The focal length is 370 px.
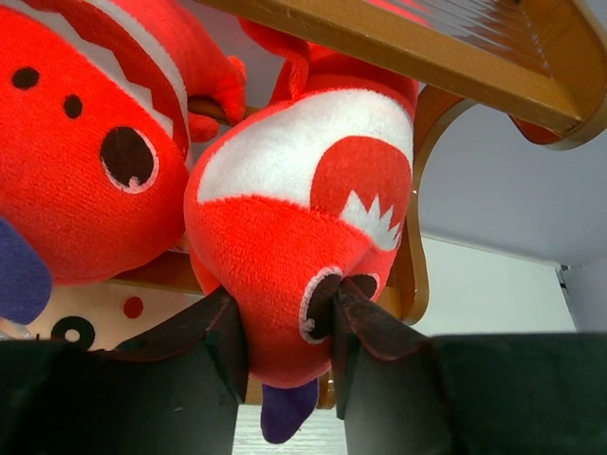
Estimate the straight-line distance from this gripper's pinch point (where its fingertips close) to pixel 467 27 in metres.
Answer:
0.127

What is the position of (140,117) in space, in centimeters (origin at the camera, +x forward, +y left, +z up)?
(13.9, 6.3, 4.4)

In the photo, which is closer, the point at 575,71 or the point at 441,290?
the point at 575,71

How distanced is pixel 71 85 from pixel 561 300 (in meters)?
0.622

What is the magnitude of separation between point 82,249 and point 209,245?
4.9 centimetres

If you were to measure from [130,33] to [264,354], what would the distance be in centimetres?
13.9

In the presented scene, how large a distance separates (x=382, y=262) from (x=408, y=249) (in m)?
0.106

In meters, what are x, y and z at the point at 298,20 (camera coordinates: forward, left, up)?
(0.113, 0.002, 0.065)

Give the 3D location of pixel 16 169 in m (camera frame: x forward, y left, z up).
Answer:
(0.106, 0.083, 0.018)

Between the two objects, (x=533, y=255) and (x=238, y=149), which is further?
(x=533, y=255)

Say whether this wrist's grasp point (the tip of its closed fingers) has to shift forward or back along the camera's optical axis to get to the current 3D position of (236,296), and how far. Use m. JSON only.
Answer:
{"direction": "back", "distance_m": 0.038}

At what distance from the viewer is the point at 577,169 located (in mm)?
383

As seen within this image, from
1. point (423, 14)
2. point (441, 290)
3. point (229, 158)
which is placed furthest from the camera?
point (441, 290)

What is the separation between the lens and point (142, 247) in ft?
0.487

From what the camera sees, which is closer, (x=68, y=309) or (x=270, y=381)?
(x=270, y=381)

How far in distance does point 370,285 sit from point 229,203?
0.060 m

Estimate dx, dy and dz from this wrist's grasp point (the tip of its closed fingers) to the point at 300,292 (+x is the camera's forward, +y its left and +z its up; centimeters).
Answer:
(-4.3, -0.4, -0.1)

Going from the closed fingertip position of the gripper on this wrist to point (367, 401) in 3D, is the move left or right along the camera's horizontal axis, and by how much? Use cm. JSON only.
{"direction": "right", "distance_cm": 1.7}

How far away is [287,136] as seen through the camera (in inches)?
4.69

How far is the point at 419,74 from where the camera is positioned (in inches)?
5.03

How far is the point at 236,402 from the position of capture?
112 millimetres

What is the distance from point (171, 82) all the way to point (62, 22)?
46mm

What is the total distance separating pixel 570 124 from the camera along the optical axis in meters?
0.145

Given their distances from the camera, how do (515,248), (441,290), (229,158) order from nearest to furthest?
(229,158), (441,290), (515,248)

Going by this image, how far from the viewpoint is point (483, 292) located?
481mm

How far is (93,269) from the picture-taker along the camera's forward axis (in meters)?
0.137

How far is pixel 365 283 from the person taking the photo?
0.133 meters
